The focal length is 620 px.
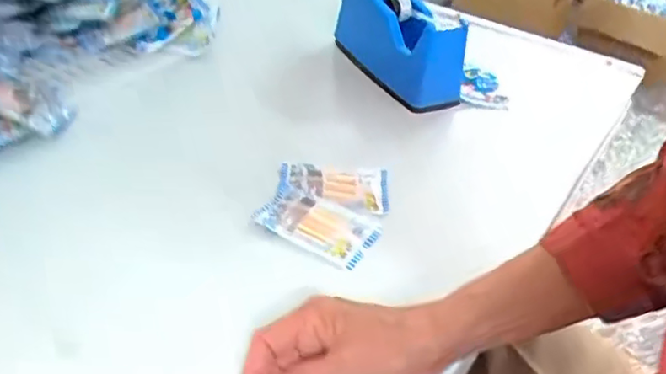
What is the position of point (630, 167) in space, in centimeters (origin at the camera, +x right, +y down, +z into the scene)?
(101.0, -6.7, 210.4)

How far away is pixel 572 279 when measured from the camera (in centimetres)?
39.0

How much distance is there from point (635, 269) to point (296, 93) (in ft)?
2.352

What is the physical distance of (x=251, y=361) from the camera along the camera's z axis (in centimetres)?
37.9

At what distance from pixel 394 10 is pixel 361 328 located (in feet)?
1.690

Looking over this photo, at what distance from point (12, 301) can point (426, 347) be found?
41.3 centimetres

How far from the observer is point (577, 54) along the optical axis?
0.954m

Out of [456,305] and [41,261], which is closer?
[456,305]

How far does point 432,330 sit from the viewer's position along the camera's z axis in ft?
1.229

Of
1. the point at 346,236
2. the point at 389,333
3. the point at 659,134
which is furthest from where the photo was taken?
the point at 659,134

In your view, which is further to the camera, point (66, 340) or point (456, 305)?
point (66, 340)

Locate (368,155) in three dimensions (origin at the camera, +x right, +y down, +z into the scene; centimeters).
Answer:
(7.0, -6.1, 120.1)

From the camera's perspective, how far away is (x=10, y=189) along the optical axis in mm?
590

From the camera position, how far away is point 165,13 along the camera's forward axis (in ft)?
2.542

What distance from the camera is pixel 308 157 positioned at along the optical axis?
1.146 metres

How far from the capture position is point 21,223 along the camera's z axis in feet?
1.973

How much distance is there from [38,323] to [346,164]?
697 millimetres

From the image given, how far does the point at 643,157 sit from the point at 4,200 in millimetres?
2072

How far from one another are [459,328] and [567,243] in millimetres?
87

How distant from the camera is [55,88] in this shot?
0.669 m

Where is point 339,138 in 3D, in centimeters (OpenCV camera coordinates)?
(1.2, -9.0, 114.4)

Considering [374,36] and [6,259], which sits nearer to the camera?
[6,259]

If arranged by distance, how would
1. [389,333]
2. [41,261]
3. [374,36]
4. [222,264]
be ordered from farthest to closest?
[222,264], [374,36], [41,261], [389,333]
